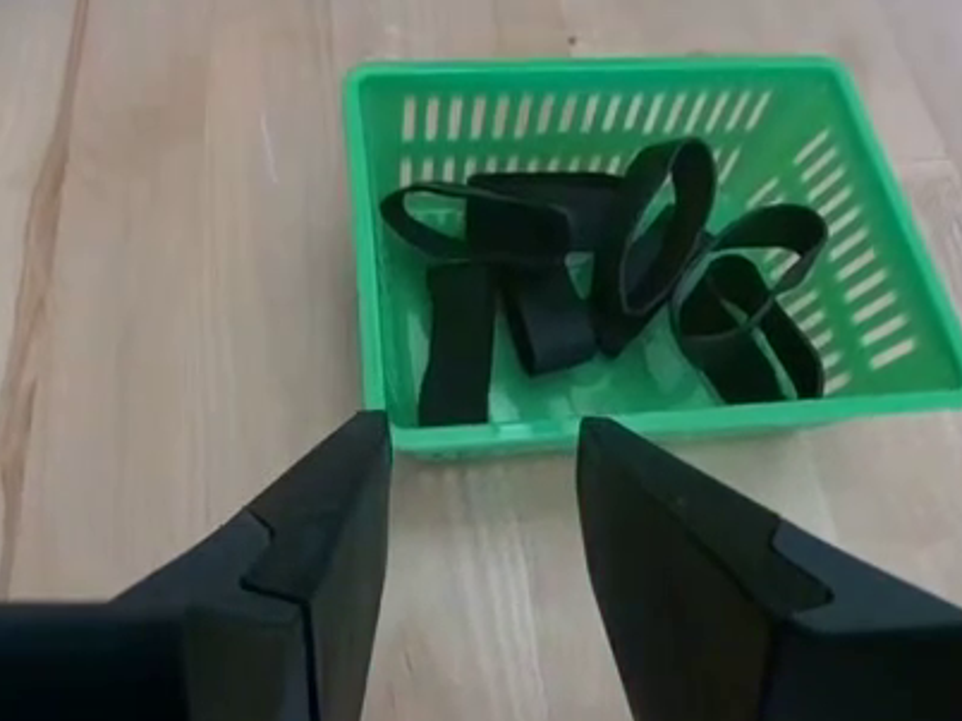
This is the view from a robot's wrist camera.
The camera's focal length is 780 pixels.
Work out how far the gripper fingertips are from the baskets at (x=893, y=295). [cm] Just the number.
15.6

